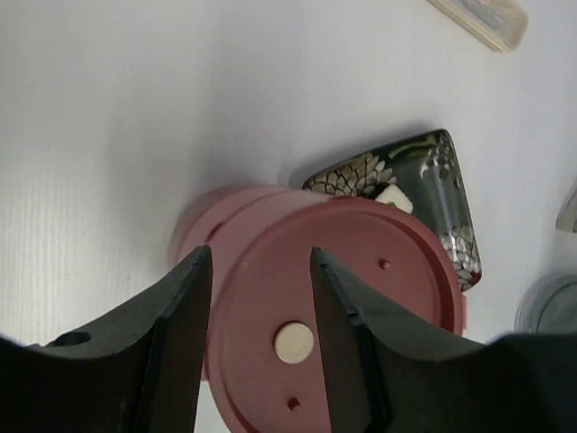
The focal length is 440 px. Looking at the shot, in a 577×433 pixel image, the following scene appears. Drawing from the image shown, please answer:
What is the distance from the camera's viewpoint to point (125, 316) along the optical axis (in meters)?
0.086

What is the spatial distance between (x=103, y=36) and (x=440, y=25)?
363 mm

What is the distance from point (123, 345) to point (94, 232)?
35.7 centimetres

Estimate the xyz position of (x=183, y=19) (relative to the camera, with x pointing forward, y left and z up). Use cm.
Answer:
(39.8, 9.8, 18.5)

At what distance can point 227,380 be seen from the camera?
214mm

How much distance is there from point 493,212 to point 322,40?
0.986 ft

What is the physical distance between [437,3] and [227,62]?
9.75 inches

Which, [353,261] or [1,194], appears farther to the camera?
[1,194]

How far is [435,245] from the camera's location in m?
0.239

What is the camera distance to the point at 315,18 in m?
0.442

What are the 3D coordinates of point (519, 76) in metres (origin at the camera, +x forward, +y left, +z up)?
(0.542, -0.286, 0.173)

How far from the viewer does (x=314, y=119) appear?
45.5 cm

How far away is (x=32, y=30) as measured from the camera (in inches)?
14.01

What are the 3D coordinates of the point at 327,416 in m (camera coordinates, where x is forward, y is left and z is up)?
(0.237, -0.020, -0.107)

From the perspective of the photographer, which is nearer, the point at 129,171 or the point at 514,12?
the point at 129,171

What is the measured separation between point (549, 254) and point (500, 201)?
0.376ft

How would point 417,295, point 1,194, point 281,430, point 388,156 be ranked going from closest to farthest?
1. point 281,430
2. point 417,295
3. point 1,194
4. point 388,156

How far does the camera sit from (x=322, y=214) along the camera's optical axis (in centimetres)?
21.5

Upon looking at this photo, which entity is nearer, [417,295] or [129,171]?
[417,295]

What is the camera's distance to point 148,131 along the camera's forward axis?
1.306 ft

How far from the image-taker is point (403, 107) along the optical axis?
48.9cm

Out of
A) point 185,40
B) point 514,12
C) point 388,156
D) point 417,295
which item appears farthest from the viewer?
point 514,12

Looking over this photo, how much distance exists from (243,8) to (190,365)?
1.290 feet
